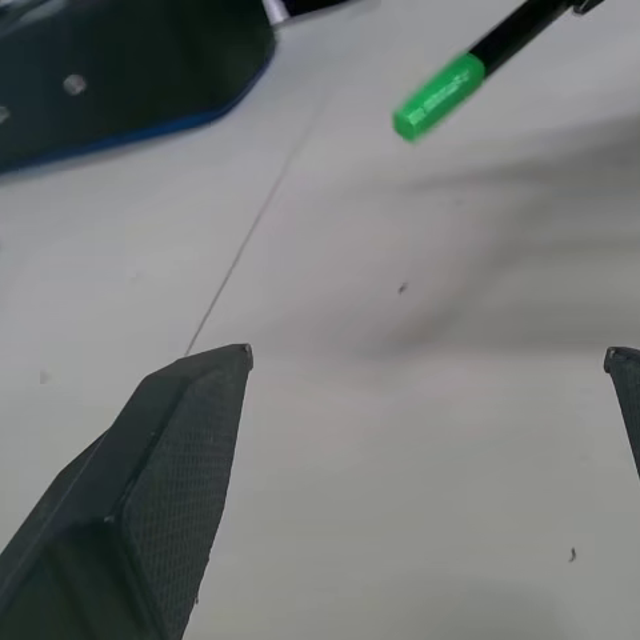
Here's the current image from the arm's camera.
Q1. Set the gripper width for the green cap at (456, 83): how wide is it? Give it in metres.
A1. I'd say 0.011 m.

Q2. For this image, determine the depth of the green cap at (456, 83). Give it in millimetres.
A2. Its depth is about 158 mm.

